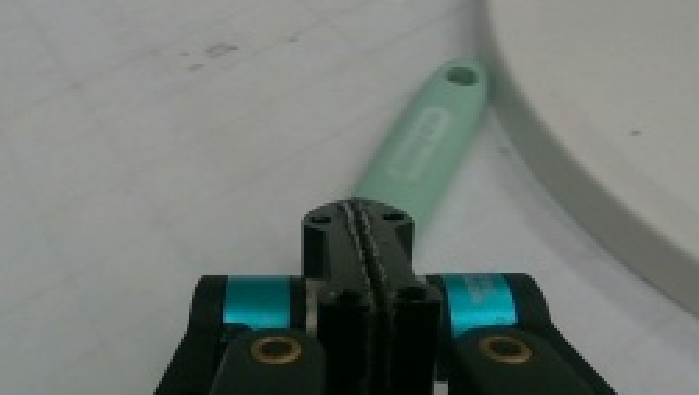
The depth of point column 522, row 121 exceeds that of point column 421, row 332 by 67 mm.
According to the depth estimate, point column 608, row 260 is 129 mm from the camera.
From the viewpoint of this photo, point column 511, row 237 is 132 mm away.
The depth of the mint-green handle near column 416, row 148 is 138 mm.
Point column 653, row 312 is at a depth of 122 mm.
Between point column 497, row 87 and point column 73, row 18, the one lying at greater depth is point column 73, row 18.
